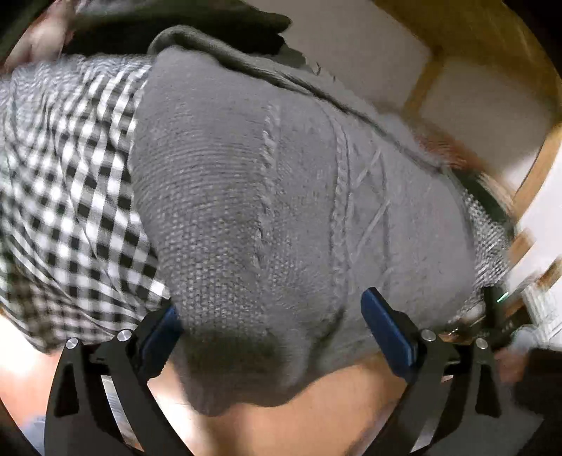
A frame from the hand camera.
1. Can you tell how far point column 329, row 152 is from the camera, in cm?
16.7 centimetres.
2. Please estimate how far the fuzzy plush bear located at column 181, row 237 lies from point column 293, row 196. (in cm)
Can't see any fuzzy plush bear.
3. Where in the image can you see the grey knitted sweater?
column 281, row 196
